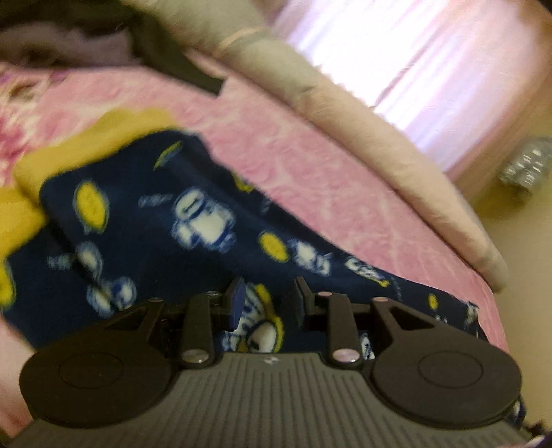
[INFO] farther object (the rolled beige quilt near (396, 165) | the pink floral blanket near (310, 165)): The rolled beige quilt
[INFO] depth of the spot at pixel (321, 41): 139 cm
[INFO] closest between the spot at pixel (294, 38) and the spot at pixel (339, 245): The spot at pixel (339, 245)
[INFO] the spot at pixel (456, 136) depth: 148 cm
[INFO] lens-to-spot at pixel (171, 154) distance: 18 cm
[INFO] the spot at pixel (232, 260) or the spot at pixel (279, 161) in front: The spot at pixel (232, 260)
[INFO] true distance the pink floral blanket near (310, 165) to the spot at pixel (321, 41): 145 cm
